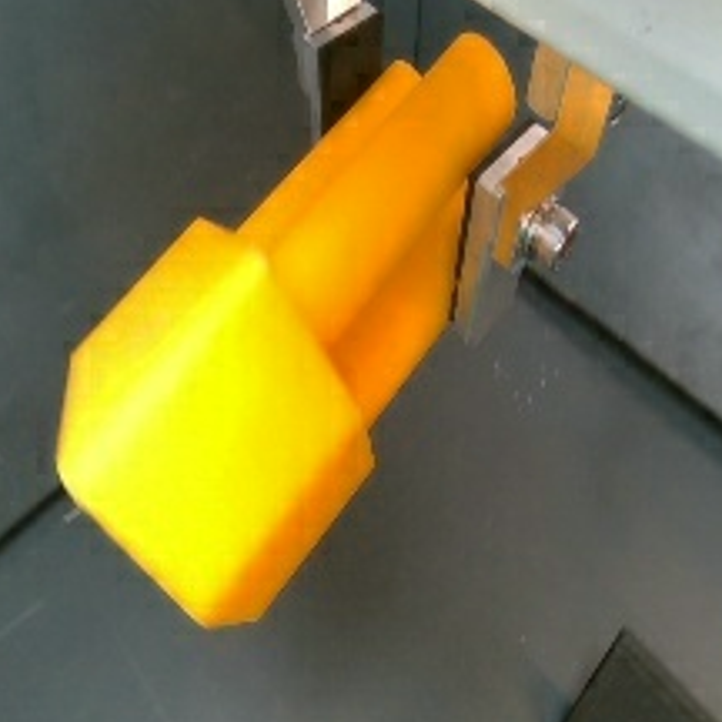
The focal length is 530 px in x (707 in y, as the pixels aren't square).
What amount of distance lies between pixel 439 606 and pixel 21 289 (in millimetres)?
210

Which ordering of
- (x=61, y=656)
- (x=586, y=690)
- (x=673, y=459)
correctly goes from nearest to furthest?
(x=586, y=690)
(x=61, y=656)
(x=673, y=459)

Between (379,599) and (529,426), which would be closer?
(379,599)

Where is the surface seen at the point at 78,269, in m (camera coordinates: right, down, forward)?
(-0.130, -0.032, 0.242)

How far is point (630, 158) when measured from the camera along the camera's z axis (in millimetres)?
278

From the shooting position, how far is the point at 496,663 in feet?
0.707

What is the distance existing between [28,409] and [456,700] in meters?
0.206

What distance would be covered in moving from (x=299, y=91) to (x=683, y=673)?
28.4 cm

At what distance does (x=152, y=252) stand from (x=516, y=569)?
206 millimetres

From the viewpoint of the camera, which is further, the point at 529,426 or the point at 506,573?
the point at 529,426

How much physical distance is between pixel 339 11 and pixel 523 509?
7.26 inches

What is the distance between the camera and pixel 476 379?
0.919 ft

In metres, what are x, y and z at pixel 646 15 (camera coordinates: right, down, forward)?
(0.034, -0.031, 0.061)

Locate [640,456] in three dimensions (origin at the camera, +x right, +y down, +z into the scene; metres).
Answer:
(0.141, 0.036, 0.259)

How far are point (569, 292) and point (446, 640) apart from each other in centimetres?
16.0

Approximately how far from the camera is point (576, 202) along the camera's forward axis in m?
0.292

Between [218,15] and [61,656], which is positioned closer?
[61,656]

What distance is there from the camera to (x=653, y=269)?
27.2 centimetres

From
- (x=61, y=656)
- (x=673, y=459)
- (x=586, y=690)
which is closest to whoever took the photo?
(x=586, y=690)

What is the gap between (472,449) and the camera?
26.1 cm

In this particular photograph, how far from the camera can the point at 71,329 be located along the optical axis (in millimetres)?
242

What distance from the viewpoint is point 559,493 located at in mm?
250

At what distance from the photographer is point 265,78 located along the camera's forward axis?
0.285 meters
